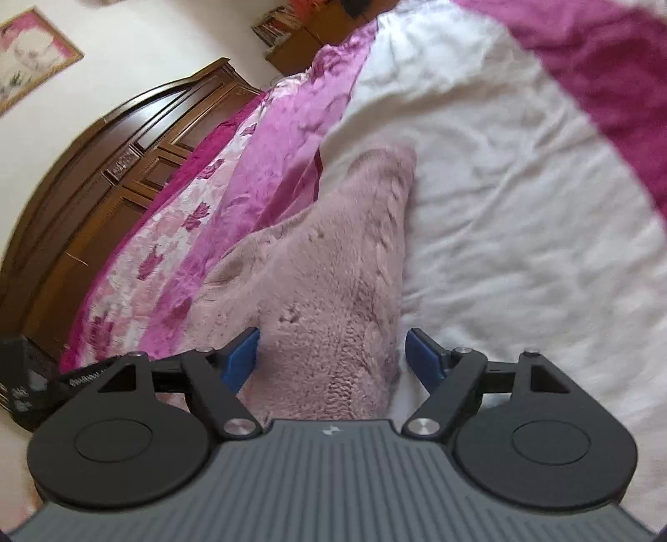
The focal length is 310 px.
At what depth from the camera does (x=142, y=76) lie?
4.004 ft

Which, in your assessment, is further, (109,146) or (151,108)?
(151,108)

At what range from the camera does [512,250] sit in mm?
138

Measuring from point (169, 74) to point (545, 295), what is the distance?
6.368ft

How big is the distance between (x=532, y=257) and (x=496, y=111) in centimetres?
16.4

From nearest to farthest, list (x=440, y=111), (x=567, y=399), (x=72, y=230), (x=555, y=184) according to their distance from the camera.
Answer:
(x=567, y=399), (x=555, y=184), (x=440, y=111), (x=72, y=230)

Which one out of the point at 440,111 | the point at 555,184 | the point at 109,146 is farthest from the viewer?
the point at 109,146

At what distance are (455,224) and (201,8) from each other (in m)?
2.65

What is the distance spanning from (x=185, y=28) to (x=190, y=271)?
200.9 centimetres

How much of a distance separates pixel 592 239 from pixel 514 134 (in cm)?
12.5

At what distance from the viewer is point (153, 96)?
122.2 centimetres

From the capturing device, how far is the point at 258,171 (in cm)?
59.0

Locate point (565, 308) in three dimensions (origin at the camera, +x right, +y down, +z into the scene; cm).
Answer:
(9.6, 2.0, 10.2)

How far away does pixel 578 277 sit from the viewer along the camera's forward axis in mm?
104

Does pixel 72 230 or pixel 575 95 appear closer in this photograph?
pixel 575 95

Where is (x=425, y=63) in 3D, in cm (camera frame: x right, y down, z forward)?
(13.6, -28.9, 37.7)

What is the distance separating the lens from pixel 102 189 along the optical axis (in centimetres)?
97.9

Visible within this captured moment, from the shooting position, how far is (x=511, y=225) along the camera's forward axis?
0.486ft

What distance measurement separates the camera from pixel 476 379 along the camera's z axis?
0.07 m

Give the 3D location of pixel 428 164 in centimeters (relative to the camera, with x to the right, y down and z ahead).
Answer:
(8.1, -8.1, 24.7)

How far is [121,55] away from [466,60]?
5.827 ft

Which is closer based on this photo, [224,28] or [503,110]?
[503,110]

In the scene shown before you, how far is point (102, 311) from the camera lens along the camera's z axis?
0.60 meters
